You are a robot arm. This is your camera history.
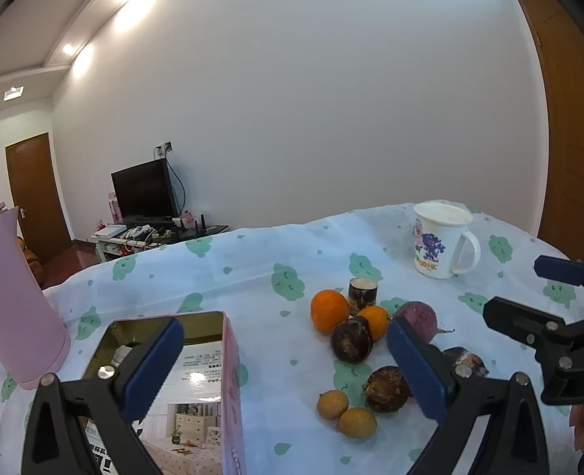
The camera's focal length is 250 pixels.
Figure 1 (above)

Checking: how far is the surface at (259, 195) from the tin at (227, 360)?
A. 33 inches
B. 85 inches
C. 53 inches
C.
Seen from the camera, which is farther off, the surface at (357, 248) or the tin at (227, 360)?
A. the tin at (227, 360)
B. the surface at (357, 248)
B.
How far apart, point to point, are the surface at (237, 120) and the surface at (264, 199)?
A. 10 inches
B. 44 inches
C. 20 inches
C.
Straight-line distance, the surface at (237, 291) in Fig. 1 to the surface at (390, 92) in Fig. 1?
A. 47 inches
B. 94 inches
A.
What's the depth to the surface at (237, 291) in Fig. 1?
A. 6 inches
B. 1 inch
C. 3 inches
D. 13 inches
D.
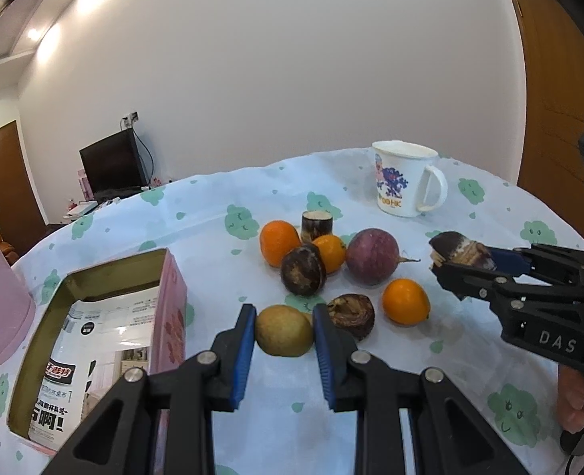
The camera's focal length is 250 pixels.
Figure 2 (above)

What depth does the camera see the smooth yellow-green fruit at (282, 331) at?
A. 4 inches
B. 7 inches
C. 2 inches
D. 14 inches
A.
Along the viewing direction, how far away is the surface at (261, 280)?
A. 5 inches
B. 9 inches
B.
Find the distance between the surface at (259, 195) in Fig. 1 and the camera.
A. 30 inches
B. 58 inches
B.
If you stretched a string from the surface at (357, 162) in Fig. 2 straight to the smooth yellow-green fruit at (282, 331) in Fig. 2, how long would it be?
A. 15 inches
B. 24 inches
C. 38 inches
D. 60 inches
A.
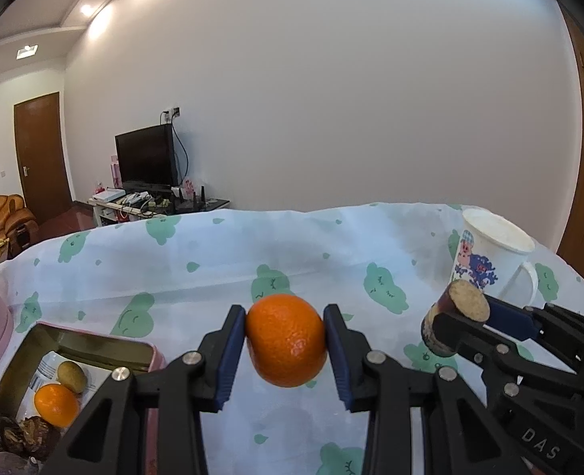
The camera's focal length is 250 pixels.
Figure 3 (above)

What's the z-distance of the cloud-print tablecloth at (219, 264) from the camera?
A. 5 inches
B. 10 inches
B.
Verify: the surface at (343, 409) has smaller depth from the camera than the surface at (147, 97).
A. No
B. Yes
B.
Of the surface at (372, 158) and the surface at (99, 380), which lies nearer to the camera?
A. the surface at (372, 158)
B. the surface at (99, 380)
B.
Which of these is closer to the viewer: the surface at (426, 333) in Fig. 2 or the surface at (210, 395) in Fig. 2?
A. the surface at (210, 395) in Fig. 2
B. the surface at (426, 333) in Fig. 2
A.
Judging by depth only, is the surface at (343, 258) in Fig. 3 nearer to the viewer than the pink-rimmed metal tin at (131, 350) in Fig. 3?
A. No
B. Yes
A.
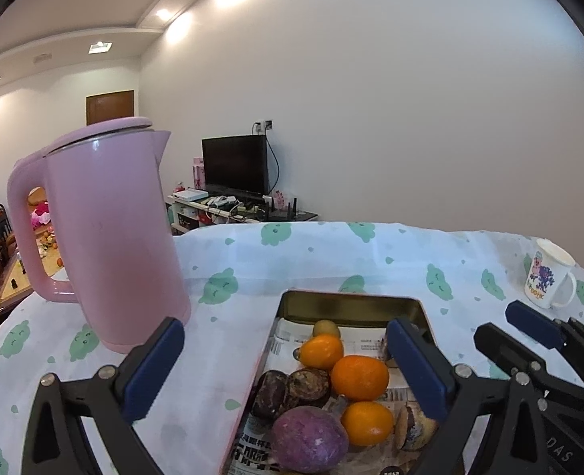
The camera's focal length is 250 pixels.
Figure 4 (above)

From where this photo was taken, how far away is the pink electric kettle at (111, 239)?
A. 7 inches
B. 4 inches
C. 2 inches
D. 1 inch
A.
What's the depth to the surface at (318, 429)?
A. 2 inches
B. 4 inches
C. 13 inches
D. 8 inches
B.
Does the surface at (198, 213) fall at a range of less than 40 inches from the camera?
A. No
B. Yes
A.
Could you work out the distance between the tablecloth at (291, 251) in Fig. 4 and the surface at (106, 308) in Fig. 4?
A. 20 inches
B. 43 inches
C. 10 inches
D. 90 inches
C.
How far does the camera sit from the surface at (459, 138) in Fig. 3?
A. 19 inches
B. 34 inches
B.
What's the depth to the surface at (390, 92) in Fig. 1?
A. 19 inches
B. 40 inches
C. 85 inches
B.
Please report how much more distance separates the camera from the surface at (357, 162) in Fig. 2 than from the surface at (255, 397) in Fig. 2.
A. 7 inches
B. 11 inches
B.
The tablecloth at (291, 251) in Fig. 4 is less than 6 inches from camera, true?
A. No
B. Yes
A.
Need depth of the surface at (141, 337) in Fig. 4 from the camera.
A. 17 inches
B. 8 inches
B.
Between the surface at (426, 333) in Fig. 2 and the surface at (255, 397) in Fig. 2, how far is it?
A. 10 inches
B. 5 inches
B.
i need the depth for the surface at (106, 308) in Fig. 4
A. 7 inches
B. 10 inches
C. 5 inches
A.
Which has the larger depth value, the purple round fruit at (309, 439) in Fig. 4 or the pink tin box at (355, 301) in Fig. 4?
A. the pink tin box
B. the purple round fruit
A.
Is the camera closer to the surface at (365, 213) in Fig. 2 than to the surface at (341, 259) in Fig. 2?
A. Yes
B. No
B.
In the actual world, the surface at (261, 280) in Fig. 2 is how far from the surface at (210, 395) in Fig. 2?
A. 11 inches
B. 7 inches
B.
